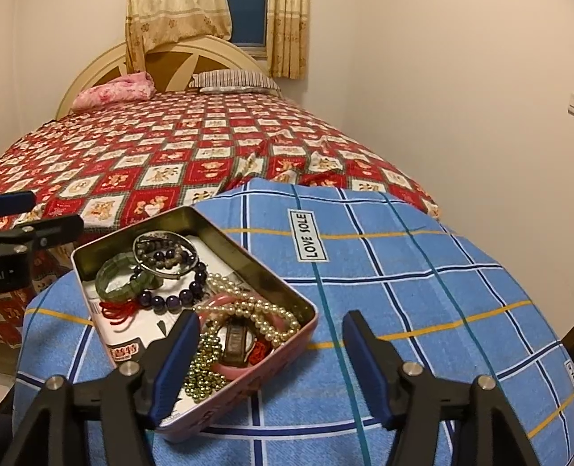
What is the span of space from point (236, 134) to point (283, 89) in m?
1.684

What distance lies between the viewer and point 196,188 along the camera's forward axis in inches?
18.00

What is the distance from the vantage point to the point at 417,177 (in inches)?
61.02

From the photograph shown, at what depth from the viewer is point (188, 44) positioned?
1.671 meters

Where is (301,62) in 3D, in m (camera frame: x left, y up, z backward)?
(-0.143, 1.433, -1.974)

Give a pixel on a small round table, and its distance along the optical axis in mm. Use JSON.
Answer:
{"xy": [321, 454], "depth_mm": 145}

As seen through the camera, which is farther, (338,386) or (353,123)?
(353,123)

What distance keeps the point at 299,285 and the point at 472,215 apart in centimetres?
130.2

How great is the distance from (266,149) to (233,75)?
1496mm

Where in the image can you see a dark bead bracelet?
(174, 298)

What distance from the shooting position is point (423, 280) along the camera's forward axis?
30.0 cm

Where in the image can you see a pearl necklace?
[258, 311]

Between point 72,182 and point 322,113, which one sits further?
point 322,113

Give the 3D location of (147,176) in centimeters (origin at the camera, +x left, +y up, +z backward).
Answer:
(26.5, 11.1, -46.9)

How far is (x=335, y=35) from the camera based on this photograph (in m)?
1.945

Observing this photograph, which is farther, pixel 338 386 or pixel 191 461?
pixel 338 386

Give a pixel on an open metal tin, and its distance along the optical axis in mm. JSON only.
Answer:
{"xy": [272, 282], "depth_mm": 234}

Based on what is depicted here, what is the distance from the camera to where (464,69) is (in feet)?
3.350

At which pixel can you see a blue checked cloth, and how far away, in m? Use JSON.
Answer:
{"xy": [410, 298], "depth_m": 0.277}

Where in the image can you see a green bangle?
(109, 278)

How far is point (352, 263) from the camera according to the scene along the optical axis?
0.318 metres

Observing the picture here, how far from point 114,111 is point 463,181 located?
196.7 centimetres

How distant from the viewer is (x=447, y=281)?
11.61 inches
